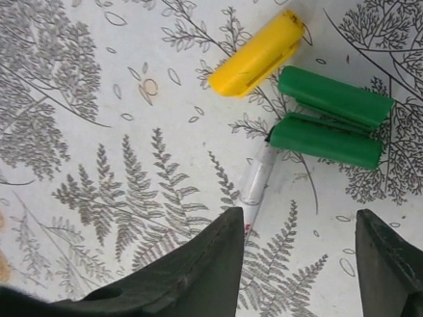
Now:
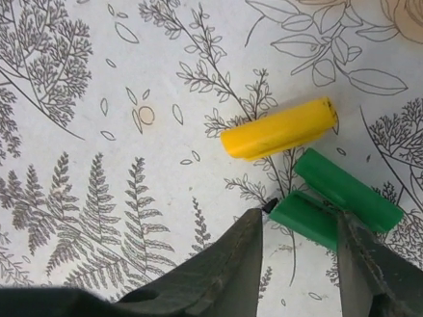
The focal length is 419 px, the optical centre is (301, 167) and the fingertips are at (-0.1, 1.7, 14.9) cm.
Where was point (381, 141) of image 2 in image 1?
[354, 37]
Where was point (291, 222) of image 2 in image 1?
[297, 145]
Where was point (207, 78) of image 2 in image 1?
[187, 34]
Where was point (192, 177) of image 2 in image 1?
[202, 132]
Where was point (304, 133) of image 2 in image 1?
[277, 51]
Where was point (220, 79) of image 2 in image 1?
[197, 31]
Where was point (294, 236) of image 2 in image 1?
[305, 162]
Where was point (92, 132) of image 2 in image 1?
[115, 118]
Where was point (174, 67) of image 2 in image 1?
[159, 34]
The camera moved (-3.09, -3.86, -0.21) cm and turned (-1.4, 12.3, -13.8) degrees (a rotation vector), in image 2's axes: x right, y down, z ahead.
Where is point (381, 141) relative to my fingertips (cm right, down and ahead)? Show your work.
Match in image 1: (354, 37)
Lens distortion: small
Without the rotation = (354, 37) rotated by (1.4, -12.3, 13.8) degrees = (295, 33)
Shift in y = 33 - 141 = -108 px
Pixels from centre = 33 - 167 = -134 px
Depth = (focal length * move down - pixels from centre * move ahead) / shift = (419 * (-3.86) - (-134) * (-0.21)) / (-108) = (-1617.34 - 28.14) / (-108) = -1645.48 / (-108) = 15.2 cm
Right of the camera = (x - centre x) * depth / focal length = (381 - 301) * 15.2 / 419 = 2.9 cm
Down from the camera = (y - centre y) * depth / focal length = (141 - 167) * 15.2 / 419 = -0.9 cm
Offset = (right, down, depth) - fingertips = (2.9, -0.9, 15.2) - (-0.1, 1.7, 14.9) = (3.0, -2.6, 0.3) cm
Between the fingers? no
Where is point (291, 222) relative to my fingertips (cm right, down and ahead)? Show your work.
Match in image 1: (297, 145)
Lens distortion: small
Without the rotation = (297, 145) rotated by (1.4, -12.3, 13.8) degrees = (213, 123)
Shift in y = 123 - 222 = -99 px
Pixels from centre = 123 - 167 = -44 px
Depth = (focal length * move down - pixels from centre * move ahead) / shift = (419 * (-3.86) - (-44) * (-0.21)) / (-99) = (-1617.34 - 9.24) / (-99) = -1626.58 / (-99) = 16.4 cm
Right of the camera = (x - centre x) * depth / focal length = (291 - 301) * 16.4 / 419 = -0.4 cm
Down from the camera = (y - centre y) * depth / focal length = (222 - 167) * 16.4 / 419 = 2.2 cm
Offset = (right, down, depth) - fingertips = (-0.4, 2.2, 16.4) - (-0.1, 1.7, 14.9) = (-0.3, 0.5, 1.5) cm
Between the fingers? maybe
